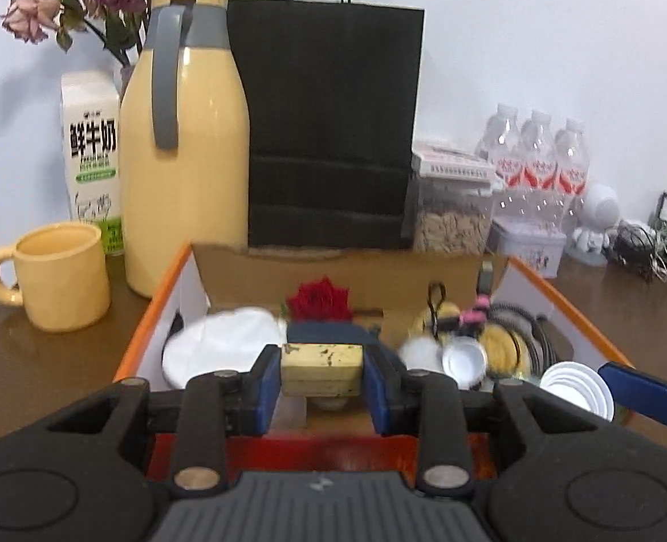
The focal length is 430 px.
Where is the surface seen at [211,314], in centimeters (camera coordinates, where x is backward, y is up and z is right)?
(-39.6, -4.2, -11.7)

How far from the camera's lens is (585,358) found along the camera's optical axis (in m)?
0.29

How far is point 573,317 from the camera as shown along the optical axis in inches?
12.36

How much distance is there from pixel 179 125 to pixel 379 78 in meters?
0.25

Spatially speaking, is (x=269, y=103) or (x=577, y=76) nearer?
(x=269, y=103)

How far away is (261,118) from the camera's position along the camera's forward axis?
493 millimetres

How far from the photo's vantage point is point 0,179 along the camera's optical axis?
23.62 inches

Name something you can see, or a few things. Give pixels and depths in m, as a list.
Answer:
- brown wooden table (12, 371): 0.278 m
- grey handle (166, 88): 0.299 m
- pale yellow ceramic mug (61, 279): 0.323 m
- open red-and-orange cardboard box (153, 320): 0.259 m
- white milk carton (93, 155): 0.434 m

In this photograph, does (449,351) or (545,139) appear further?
(545,139)

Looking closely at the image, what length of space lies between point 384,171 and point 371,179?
0.02m

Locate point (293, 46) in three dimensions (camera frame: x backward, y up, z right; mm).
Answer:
(-459, 268, -47)

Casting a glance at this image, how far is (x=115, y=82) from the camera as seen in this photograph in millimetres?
437

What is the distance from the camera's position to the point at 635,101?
1.906ft

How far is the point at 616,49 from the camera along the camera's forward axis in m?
0.54

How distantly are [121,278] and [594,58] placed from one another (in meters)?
0.78

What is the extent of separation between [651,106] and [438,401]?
2.696 ft

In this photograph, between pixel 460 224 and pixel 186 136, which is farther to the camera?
pixel 460 224

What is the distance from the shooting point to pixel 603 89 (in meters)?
0.57
